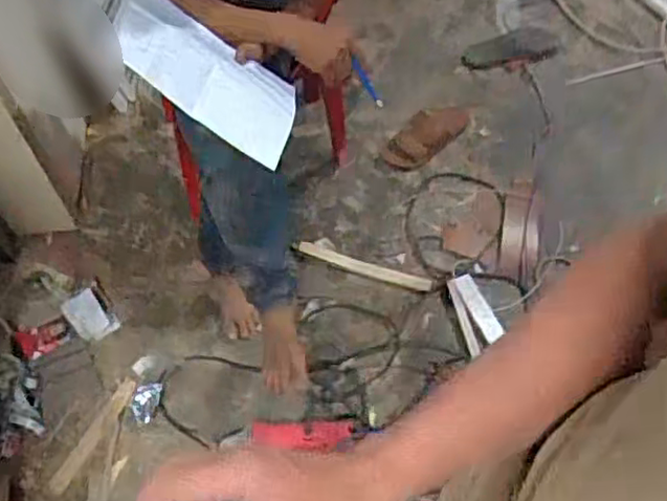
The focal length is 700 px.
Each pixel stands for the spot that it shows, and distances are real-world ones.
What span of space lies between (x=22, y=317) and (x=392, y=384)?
2.718 feet

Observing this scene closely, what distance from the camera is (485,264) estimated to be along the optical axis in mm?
1632

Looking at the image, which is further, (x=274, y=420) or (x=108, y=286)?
(x=108, y=286)

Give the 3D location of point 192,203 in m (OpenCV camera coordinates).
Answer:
(-0.340, -0.112, 1.655)

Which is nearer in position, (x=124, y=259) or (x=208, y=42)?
(x=208, y=42)

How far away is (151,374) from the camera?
4.904 feet

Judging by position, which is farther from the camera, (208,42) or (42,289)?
(42,289)

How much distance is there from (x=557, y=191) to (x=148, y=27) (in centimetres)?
110.8

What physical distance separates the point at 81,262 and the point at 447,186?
91.1cm

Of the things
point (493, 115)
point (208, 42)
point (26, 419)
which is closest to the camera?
point (208, 42)

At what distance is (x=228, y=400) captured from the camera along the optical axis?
4.844 feet

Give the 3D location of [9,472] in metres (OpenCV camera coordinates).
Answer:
(-0.640, 0.438, 1.339)

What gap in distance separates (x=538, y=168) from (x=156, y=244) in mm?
961

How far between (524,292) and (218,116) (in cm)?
86.9

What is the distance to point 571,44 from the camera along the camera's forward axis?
75.73 inches

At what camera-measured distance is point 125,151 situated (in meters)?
1.889

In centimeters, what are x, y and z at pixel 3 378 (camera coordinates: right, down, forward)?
(-70.0, 27.3, 143.7)

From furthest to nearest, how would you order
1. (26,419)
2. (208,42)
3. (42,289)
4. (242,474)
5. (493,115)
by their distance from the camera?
(493,115) > (42,289) > (26,419) > (208,42) > (242,474)

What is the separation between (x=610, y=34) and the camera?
1941 millimetres

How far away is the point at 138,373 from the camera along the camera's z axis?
4.904 feet

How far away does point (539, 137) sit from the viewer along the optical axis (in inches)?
70.69

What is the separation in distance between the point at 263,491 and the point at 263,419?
1.068m

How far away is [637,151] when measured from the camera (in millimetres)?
1751
